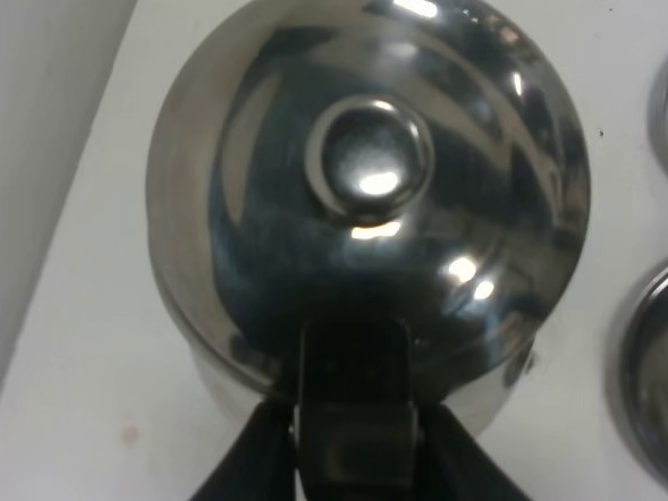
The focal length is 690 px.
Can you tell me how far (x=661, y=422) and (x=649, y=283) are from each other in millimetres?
50

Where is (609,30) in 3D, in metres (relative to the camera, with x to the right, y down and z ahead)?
(0.117, -0.093, 0.297)

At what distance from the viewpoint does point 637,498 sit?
0.24 metres

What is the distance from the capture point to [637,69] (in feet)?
0.94

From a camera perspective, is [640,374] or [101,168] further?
[101,168]

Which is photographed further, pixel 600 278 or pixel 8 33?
pixel 8 33

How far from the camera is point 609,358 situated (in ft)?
0.86

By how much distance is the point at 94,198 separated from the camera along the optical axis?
1.225 ft

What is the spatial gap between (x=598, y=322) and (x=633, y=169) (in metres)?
0.06

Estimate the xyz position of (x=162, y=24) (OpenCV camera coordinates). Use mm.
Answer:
(-94, -124, 381)

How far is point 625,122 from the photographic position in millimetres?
284

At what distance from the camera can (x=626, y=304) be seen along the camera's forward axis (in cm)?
26.4

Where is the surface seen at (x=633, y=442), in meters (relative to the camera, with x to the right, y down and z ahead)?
(0.107, 0.069, 0.251)

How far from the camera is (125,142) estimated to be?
0.37 meters

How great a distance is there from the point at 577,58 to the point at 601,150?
0.04m

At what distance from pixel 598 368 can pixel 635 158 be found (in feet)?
0.28

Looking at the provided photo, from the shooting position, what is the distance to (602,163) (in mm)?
284

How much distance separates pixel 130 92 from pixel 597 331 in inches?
10.53

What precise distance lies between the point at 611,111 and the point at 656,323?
92 millimetres

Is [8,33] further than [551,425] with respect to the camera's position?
Yes

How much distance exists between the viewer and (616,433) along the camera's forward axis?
0.26 m
